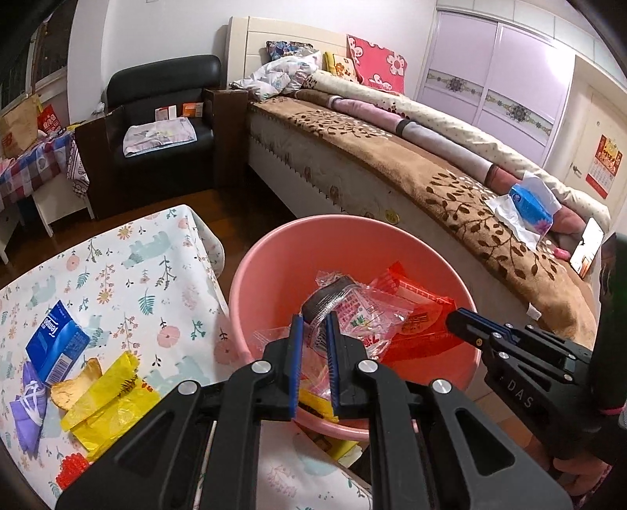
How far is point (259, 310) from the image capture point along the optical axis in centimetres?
20.6

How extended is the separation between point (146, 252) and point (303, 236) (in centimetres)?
17.9

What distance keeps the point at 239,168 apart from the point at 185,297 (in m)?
1.169

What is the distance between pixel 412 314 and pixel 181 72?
1724mm

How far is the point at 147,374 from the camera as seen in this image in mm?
140

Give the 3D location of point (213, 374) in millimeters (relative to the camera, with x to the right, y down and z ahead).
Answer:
(-75, 85, 153)

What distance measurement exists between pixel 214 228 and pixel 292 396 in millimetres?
1036

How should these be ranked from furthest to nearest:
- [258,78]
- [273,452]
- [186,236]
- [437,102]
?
1. [437,102]
2. [258,78]
3. [186,236]
4. [273,452]

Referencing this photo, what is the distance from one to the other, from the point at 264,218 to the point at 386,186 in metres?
0.688

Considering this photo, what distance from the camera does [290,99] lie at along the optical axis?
1.039 metres

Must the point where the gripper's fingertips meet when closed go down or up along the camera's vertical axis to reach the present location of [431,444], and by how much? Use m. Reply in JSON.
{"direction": "down", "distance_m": 0.020}

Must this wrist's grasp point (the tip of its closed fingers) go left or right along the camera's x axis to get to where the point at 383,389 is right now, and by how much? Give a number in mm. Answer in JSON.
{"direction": "right", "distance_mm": 21}

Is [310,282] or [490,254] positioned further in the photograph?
[490,254]

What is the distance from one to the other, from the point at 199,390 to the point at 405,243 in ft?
0.814

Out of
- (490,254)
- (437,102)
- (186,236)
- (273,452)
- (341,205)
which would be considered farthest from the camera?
(437,102)

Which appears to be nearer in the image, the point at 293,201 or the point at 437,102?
the point at 293,201

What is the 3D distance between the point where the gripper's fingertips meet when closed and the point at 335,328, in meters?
0.029

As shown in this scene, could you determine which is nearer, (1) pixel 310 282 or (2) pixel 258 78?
(1) pixel 310 282

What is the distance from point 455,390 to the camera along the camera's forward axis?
0.059 metres

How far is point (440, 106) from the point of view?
2.117 meters

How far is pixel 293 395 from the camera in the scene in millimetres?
67

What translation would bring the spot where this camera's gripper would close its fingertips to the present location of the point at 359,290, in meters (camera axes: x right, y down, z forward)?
(0.029, -0.015, 0.017)

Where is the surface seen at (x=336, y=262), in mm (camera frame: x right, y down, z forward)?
(26, 4, 279)

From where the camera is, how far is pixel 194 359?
15.9cm

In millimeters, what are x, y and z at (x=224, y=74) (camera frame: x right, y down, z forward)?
(-605, -1239, 1192)

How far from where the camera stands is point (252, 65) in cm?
124.2

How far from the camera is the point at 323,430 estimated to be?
111 millimetres
